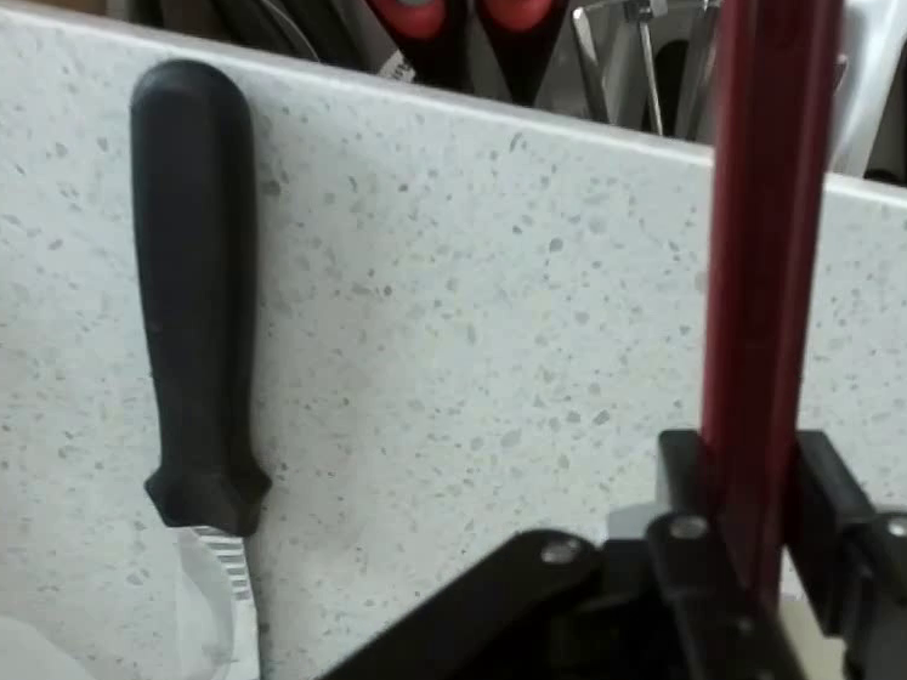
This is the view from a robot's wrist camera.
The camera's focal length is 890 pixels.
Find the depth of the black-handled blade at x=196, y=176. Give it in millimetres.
Depth: 221 mm.
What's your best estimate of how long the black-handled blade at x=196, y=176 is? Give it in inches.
It's about 5.1 in long.
